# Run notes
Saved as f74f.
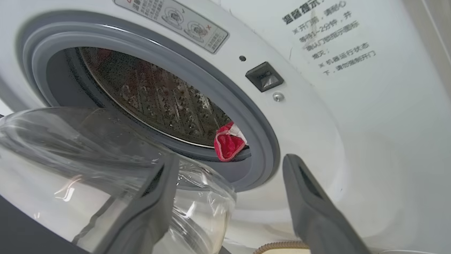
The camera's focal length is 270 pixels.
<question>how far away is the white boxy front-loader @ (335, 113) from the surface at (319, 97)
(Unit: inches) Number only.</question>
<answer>0.8</answer>
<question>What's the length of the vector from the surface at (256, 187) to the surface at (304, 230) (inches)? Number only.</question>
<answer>12.3</answer>
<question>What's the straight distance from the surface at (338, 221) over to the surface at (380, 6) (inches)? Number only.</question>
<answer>4.1</answer>
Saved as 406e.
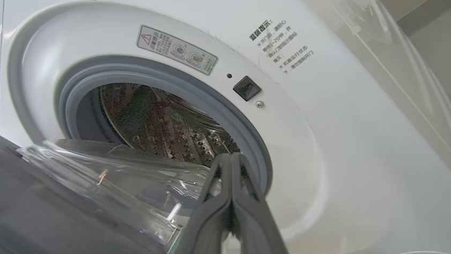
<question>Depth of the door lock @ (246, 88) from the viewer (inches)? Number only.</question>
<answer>10.8</answer>
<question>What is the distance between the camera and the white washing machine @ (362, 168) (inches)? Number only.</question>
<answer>10.8</answer>
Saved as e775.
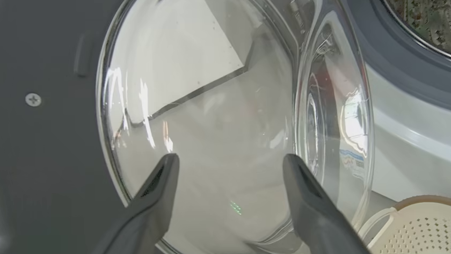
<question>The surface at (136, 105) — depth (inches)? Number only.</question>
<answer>7.2</answer>
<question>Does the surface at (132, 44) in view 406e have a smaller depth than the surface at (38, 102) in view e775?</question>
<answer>No.</answer>
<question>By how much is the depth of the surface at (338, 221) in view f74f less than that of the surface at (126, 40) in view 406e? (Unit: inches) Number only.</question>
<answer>7.9</answer>
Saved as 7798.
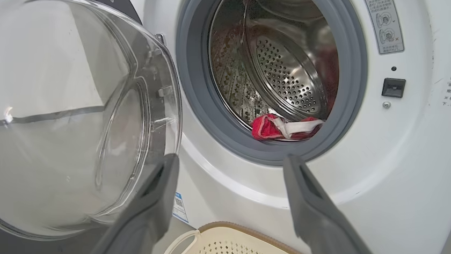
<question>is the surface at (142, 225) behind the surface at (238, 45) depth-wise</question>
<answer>No.</answer>
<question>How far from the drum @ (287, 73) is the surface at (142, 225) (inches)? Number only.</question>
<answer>30.8</answer>
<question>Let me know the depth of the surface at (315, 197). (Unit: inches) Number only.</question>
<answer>3.2</answer>
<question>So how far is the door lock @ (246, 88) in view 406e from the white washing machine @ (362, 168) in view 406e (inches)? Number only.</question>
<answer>5.8</answer>
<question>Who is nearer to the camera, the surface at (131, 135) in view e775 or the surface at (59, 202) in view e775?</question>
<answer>surface at (59, 202) in view e775</answer>
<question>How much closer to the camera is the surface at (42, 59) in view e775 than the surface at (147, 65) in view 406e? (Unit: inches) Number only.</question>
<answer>5.3</answer>
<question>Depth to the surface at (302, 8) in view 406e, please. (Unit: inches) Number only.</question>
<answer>7.8</answer>
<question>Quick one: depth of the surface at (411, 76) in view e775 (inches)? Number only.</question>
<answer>14.4</answer>
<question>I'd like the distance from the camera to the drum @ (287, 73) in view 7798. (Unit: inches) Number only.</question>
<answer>31.7</answer>
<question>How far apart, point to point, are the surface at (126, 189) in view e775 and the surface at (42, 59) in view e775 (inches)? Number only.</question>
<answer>3.7</answer>
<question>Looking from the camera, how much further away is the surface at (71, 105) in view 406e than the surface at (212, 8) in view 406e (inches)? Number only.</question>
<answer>5.9</answer>
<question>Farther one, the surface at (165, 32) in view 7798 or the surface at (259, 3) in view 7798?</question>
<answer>surface at (259, 3) in view 7798</answer>
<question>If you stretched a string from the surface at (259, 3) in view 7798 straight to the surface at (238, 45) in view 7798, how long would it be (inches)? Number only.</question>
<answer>5.2</answer>
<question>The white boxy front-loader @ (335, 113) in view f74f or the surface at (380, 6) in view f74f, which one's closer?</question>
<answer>surface at (380, 6) in view f74f</answer>
